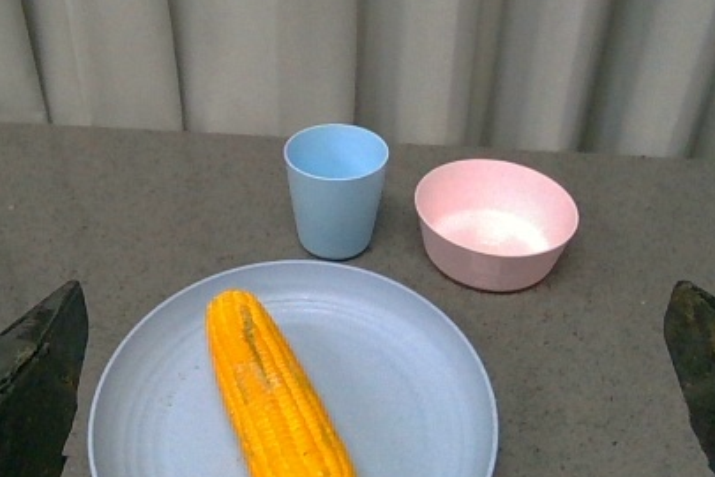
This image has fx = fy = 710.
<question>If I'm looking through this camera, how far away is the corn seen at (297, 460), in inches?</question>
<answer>13.1 in</answer>
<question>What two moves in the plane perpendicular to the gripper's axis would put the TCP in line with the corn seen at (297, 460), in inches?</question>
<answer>Left 0.5 in, down 9.0 in</answer>
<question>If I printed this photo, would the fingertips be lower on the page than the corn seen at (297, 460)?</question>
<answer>No</answer>
